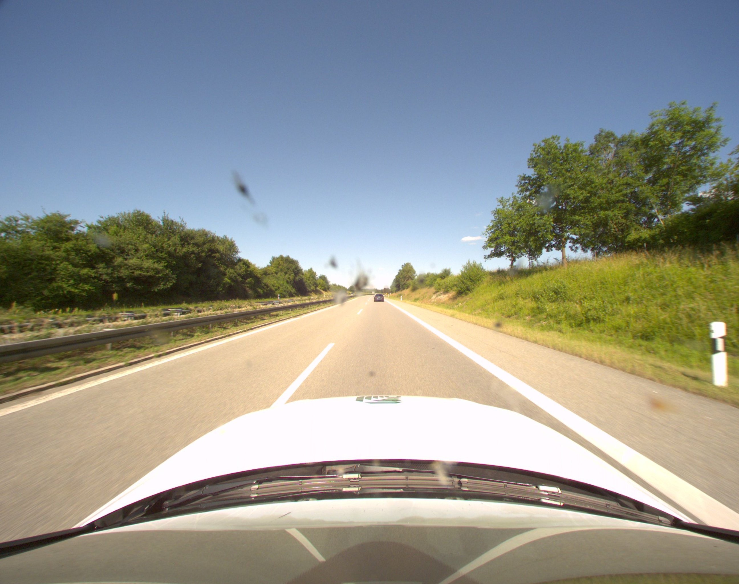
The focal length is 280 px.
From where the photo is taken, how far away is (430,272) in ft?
258

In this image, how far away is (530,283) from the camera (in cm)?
2092

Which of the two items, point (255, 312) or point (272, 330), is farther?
point (255, 312)

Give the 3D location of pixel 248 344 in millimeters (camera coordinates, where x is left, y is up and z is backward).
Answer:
(3876, -1641, -8499)

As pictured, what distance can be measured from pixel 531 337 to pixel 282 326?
10301 millimetres

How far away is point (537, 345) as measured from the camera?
7599 mm

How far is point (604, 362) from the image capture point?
5658mm

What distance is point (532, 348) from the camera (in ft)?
23.7

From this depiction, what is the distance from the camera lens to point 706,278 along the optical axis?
29.5 ft

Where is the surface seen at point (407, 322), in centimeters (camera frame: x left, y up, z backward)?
(-169, -160, -1401)

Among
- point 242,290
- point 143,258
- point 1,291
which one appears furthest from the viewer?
point 242,290

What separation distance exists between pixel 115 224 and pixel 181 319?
92.0 ft

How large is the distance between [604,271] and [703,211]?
752 cm

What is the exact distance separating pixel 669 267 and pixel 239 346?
53.6 ft

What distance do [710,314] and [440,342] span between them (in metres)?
7.27

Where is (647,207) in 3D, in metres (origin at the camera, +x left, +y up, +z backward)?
(-24.91, 7.45, -25.25)

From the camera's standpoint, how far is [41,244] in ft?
62.5

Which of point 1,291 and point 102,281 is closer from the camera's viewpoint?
point 1,291

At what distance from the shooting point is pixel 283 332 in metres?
11.1

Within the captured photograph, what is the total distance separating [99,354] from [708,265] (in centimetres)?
1912

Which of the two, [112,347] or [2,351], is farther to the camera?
[112,347]

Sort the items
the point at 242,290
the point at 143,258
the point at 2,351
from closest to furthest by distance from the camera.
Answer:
the point at 2,351 < the point at 143,258 < the point at 242,290

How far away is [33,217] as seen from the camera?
20178 mm
